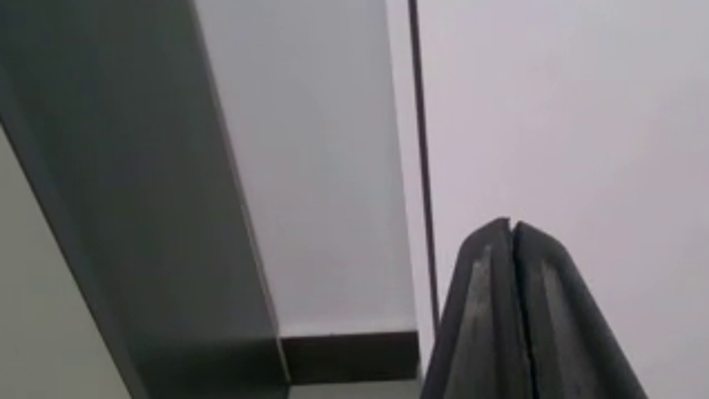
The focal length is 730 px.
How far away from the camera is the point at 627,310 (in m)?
0.47

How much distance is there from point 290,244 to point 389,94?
0.714 ft

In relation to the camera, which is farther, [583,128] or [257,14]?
[257,14]

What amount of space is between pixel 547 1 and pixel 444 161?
0.10 m

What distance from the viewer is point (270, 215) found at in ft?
2.69

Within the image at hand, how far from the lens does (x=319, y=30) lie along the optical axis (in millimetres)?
703

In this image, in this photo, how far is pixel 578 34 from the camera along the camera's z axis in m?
0.37

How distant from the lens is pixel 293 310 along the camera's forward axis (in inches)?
35.37

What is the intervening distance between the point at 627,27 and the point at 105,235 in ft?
1.12

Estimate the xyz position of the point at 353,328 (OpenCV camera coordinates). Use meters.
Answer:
(-0.001, 0.158, 0.905)

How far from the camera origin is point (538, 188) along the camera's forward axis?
0.42 meters

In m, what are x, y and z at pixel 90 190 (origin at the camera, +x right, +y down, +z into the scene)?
(-0.161, -0.004, 0.484)

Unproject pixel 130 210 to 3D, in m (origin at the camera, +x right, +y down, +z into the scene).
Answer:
(-0.154, 0.009, 0.541)

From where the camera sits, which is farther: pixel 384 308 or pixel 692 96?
pixel 384 308

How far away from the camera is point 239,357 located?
759mm

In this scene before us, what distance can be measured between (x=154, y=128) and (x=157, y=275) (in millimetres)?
111

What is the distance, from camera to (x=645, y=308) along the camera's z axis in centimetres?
46.7

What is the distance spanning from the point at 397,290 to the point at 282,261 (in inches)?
5.35

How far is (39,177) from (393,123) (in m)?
0.38

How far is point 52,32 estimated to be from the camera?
1.492 feet

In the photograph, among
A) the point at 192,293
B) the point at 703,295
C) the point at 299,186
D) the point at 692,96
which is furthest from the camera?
the point at 299,186

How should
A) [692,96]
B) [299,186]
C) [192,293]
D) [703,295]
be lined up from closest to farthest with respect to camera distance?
[692,96] < [703,295] < [192,293] < [299,186]

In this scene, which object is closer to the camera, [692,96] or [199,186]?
[692,96]
